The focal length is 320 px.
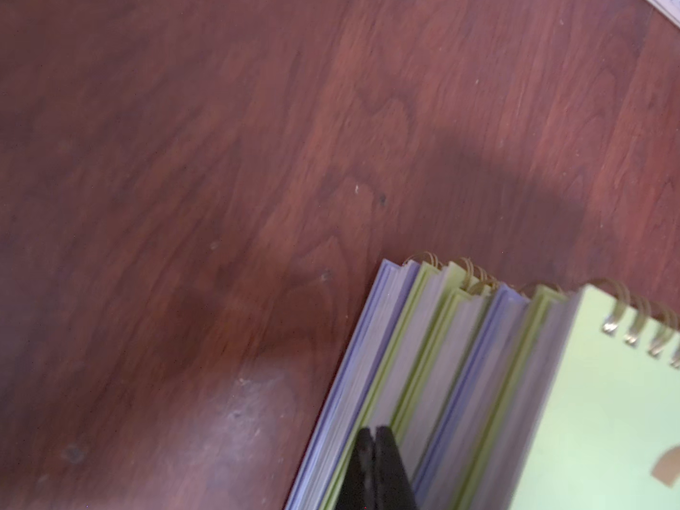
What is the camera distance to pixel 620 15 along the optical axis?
0.571ft

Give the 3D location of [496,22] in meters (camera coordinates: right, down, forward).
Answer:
(0.070, -0.098, 0.135)

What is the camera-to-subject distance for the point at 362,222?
12.3cm

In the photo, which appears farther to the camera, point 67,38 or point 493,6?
point 493,6

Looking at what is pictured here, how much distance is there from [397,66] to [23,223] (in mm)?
118

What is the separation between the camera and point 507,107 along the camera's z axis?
146mm

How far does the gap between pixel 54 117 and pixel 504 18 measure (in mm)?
167

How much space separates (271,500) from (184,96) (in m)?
0.131

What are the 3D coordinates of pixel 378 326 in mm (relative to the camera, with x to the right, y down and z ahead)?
(15, 25, 120)

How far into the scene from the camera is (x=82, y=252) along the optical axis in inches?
3.60

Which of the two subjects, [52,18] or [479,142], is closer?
[52,18]

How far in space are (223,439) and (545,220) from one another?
0.600 ft

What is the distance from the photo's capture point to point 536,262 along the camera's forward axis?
174 mm

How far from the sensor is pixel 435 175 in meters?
0.134

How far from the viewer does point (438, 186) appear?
5.32 inches

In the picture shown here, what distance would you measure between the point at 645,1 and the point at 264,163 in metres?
0.267

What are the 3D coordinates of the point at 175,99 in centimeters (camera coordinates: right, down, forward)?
(-4.4, -4.0, 9.3)

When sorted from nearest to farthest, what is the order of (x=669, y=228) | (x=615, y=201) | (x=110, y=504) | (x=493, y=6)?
(x=110, y=504) < (x=493, y=6) < (x=615, y=201) < (x=669, y=228)

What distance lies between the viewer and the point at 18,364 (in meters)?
0.090

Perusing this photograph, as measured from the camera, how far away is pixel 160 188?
95mm

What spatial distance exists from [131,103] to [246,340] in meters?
0.071

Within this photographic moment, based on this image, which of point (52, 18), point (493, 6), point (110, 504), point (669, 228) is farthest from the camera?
point (669, 228)

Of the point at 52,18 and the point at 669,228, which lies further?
the point at 669,228
